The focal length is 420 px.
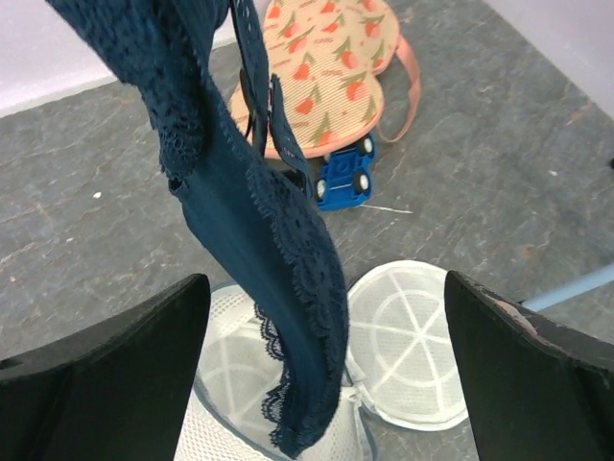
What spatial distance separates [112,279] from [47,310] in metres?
0.061

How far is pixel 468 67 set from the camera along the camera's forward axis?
578 mm

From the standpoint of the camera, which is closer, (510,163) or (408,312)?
(408,312)

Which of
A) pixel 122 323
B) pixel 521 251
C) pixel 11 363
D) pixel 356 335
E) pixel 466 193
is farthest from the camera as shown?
pixel 466 193

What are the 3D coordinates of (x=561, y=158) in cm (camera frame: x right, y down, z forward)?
(32.9, -9.2, 51.4)

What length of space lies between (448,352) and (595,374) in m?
0.341

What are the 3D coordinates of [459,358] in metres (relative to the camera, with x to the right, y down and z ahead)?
(0.049, 0.041, 0.129)

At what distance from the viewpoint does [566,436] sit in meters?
0.070

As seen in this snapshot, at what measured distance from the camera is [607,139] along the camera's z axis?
0.533 meters

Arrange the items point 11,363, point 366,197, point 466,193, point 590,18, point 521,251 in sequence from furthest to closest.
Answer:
point 590,18 → point 466,193 → point 521,251 → point 366,197 → point 11,363

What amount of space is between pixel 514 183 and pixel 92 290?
1.577ft

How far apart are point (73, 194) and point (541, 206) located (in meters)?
0.530

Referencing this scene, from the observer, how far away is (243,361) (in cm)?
37.9

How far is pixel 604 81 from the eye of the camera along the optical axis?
56.7cm

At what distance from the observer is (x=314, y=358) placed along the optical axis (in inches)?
4.92

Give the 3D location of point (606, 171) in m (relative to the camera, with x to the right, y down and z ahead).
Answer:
(0.386, -0.076, 0.509)

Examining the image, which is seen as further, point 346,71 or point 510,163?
point 510,163

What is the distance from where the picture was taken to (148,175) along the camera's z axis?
469mm

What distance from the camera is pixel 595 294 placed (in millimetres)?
432

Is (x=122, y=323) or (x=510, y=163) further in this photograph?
(x=510, y=163)

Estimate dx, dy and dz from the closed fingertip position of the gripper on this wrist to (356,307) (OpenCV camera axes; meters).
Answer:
(0.041, 0.056, 0.251)

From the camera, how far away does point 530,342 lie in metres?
0.083

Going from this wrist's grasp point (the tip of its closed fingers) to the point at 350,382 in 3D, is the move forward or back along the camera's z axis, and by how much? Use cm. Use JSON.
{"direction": "forward", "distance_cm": 22.2}

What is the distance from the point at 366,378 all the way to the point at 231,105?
1.074 ft

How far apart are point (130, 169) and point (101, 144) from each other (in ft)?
0.166

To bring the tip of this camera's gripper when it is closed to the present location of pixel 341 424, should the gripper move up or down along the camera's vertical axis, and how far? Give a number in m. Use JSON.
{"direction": "down", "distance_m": 0.142}

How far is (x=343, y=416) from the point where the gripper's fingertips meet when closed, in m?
0.245
